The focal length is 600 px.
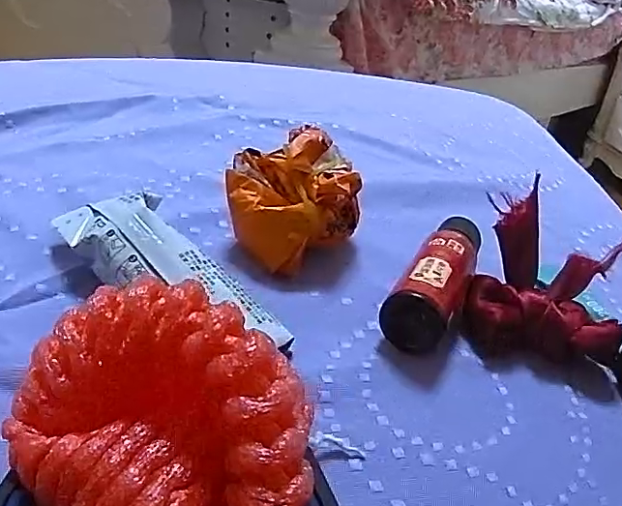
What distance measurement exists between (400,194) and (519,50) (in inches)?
44.14

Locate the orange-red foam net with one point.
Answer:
[160, 449]

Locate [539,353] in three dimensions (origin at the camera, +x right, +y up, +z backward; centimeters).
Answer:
(8.8, -3.5, -21.1)

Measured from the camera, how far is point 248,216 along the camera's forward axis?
208 mm

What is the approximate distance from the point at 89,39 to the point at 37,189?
1.01 metres

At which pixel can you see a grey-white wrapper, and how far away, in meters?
(155, 255), 0.177 meters

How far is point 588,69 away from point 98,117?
5.878ft

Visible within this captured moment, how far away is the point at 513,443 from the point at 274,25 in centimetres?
69.9

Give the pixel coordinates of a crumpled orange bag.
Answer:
[292, 199]

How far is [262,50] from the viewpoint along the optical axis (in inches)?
29.25

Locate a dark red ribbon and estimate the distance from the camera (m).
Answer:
[542,302], 0.204 m

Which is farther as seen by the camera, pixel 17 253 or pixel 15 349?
pixel 17 253

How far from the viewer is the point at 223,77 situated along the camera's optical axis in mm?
359

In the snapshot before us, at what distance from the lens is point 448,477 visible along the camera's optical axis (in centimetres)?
16.0

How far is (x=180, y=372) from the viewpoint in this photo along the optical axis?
0.10 m

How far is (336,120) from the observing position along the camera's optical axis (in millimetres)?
335

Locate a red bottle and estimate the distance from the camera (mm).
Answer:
[429,281], 193 mm

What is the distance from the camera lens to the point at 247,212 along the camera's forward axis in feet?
0.68

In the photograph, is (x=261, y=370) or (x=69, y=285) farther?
(x=69, y=285)

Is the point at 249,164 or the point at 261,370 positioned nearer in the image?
the point at 261,370

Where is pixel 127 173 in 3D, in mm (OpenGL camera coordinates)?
(-80, 36, -252)

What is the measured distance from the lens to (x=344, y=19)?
732mm
